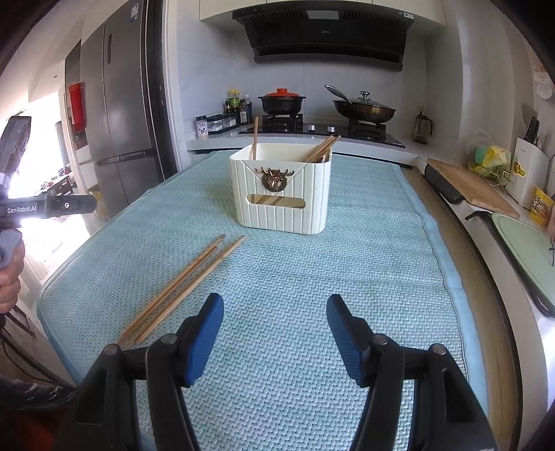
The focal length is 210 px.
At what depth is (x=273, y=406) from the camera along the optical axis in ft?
0.50

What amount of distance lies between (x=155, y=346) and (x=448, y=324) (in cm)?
31.0

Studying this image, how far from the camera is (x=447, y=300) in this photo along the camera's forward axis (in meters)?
0.22

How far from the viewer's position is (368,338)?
75 millimetres

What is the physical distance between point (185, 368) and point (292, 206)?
296 millimetres

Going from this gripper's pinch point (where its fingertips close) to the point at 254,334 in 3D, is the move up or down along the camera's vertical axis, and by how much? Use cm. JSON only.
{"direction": "down", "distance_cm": 6.7}

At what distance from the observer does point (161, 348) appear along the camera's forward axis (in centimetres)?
6.7

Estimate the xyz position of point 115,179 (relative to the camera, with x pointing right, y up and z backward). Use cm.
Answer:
(-110.7, 42.3, -113.8)

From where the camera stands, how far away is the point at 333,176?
0.58 metres

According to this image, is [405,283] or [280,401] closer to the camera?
[280,401]

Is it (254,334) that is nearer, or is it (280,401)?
(280,401)

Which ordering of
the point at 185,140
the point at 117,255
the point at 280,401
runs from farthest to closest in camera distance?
the point at 185,140, the point at 117,255, the point at 280,401

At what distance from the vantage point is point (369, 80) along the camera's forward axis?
3.015 ft

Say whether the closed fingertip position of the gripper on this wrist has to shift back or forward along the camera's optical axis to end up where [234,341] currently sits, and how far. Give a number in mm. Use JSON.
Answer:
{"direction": "forward", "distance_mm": 81}

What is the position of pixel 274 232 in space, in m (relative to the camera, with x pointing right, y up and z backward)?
(0.001, 0.014, -0.365)

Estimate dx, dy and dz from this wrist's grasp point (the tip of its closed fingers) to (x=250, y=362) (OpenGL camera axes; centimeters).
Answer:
(-2.5, -8.8, -6.1)

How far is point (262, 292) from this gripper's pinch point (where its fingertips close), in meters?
0.14

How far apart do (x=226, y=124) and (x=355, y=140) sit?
27.35 inches

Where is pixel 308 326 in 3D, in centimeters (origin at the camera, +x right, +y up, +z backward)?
(3.8, -9.7, -22.3)

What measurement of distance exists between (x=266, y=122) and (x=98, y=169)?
1.32 meters

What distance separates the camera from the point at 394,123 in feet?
3.37

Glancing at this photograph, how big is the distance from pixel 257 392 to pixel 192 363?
0.457 ft

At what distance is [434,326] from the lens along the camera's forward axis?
0.644ft

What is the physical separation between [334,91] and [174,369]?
0.90m

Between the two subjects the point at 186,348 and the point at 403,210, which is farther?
the point at 403,210

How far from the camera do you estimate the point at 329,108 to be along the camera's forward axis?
43.99 inches

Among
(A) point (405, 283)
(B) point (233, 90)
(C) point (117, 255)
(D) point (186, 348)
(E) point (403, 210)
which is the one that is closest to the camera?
(D) point (186, 348)
